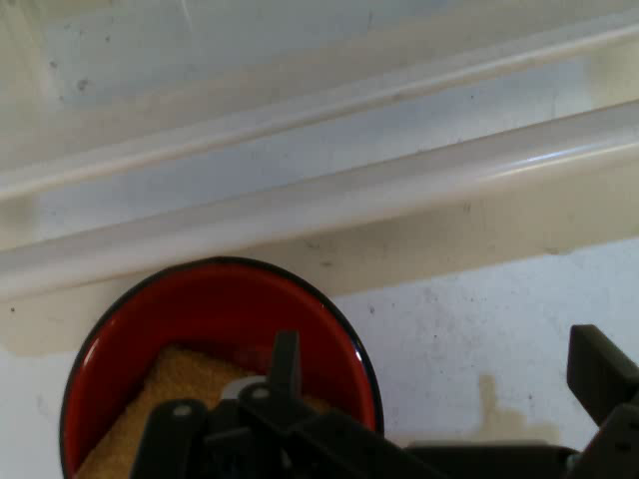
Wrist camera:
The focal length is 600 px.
- the point at (195,50) depth value (cm): 38.2
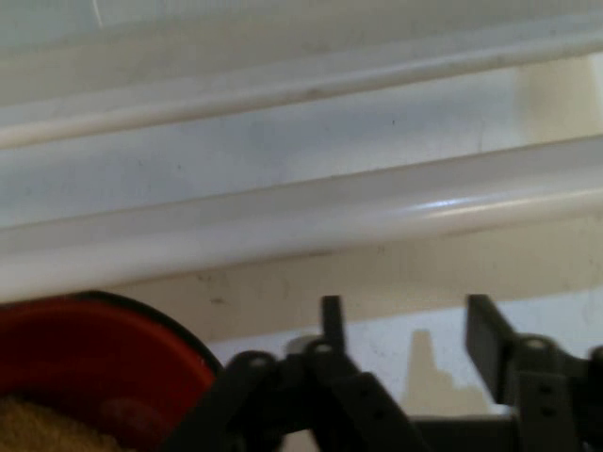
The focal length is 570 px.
- the point at (312,282) depth value (cm): 28.5
